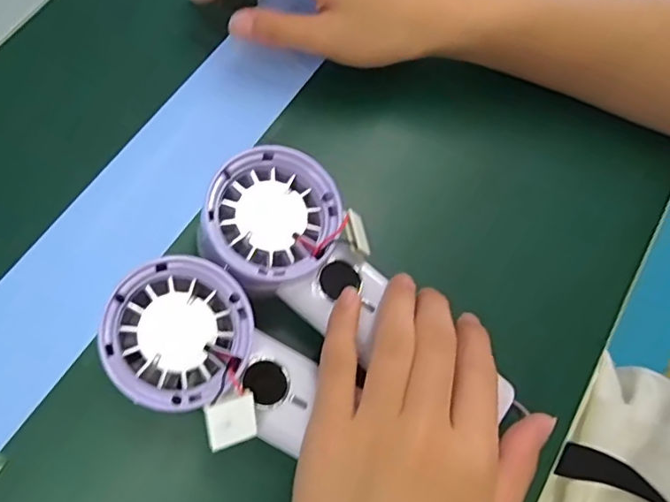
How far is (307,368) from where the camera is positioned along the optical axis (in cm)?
24.5

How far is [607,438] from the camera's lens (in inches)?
15.08

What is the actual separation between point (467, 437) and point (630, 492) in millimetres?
203

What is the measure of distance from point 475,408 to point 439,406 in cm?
1.8

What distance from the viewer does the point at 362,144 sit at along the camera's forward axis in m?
0.37

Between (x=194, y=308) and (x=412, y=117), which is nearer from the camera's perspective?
(x=194, y=308)

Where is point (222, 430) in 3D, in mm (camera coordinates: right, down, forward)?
(-46, 74, 215)

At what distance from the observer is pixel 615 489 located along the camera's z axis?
14.50 inches

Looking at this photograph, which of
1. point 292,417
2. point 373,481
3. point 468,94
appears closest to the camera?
point 373,481

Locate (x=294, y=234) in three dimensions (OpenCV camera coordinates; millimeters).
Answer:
(-19, -7, 247)

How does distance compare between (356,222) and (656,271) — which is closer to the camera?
(356,222)

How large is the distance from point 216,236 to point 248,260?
0.02 meters

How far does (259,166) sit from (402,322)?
3.79 inches

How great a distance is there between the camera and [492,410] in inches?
9.38

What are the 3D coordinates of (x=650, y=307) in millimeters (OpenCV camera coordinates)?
(742, 135, 1395)

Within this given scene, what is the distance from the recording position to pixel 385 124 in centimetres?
36.4

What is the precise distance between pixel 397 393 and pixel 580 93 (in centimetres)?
23.5

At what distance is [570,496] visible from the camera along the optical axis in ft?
1.22

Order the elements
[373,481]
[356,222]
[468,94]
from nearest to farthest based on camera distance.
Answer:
[373,481]
[356,222]
[468,94]

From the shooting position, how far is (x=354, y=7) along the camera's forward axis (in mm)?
290

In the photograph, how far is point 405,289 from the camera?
0.836 feet

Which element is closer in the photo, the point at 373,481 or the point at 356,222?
the point at 373,481

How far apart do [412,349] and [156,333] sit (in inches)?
4.23
